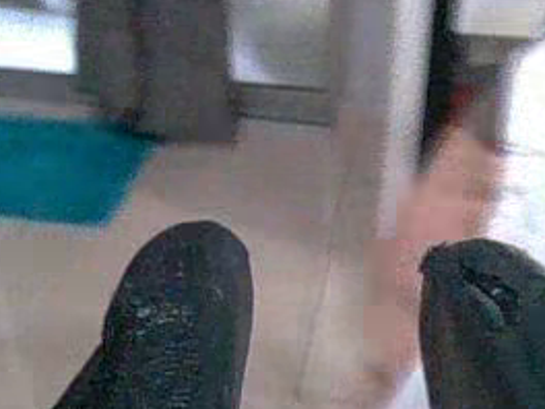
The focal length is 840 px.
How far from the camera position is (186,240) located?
94 millimetres

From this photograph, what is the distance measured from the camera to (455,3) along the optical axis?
2.154 ft

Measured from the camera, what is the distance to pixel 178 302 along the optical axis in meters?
0.076

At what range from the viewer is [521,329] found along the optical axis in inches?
2.96

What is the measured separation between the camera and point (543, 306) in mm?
79

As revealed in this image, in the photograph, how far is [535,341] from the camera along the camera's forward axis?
0.074 m

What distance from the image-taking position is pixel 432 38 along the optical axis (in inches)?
26.93

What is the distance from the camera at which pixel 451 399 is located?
8.0 cm
